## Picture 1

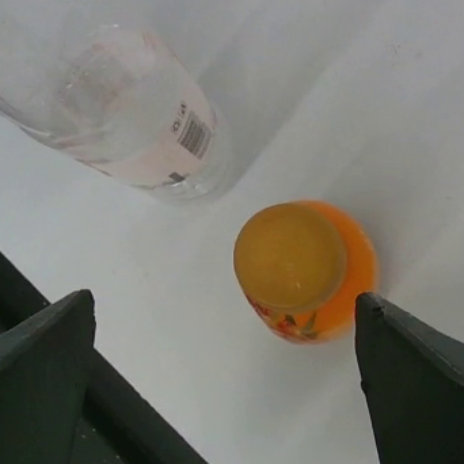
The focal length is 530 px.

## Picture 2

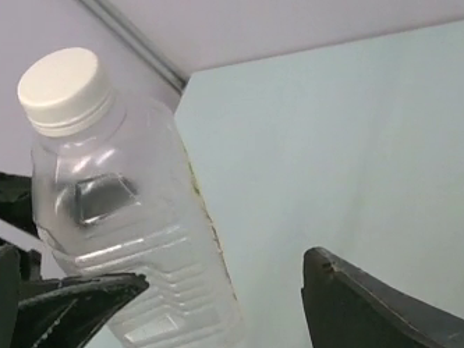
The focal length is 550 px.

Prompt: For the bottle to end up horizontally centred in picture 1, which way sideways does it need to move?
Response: right

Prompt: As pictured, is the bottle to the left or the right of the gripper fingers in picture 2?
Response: left

